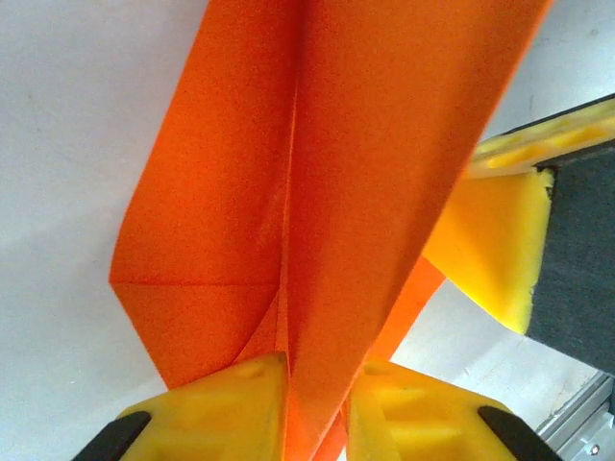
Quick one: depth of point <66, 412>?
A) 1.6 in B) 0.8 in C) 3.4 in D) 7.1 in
C
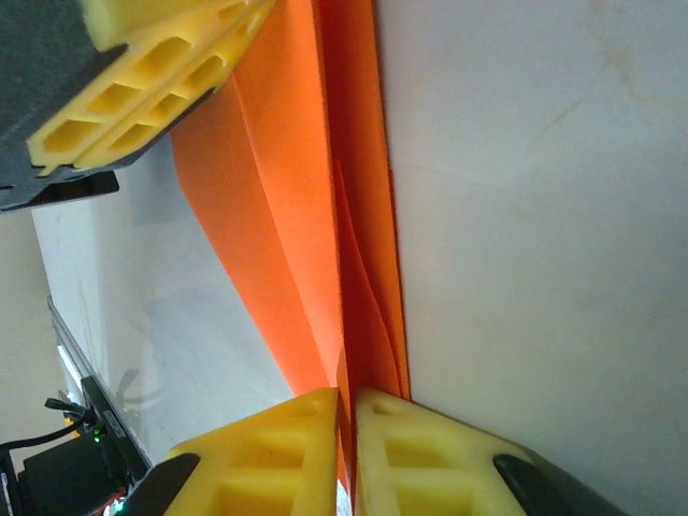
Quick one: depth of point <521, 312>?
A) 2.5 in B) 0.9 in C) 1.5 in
A
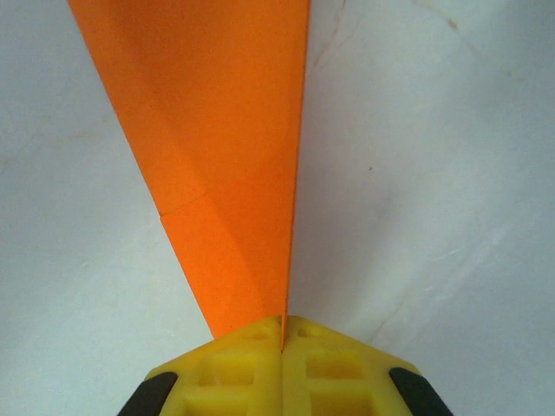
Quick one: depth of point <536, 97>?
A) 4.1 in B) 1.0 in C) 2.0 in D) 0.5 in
A
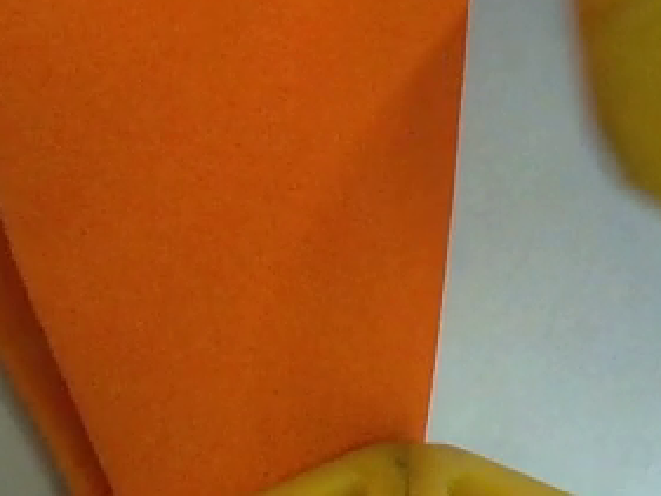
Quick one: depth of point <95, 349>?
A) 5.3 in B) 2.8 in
B
